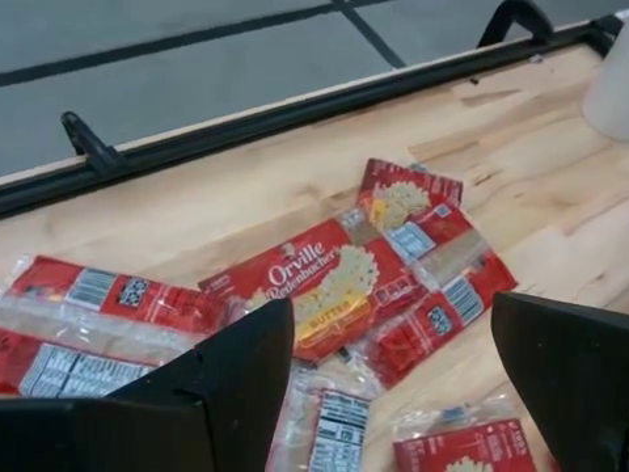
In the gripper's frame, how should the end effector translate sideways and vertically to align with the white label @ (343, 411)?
The gripper should go 0.016 metres to the left and 0.166 metres down.
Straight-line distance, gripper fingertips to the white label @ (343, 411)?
Distance is 0.224 metres.
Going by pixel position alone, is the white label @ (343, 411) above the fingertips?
No.
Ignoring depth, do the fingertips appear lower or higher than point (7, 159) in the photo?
In the photo, the fingertips appear lower than point (7, 159).
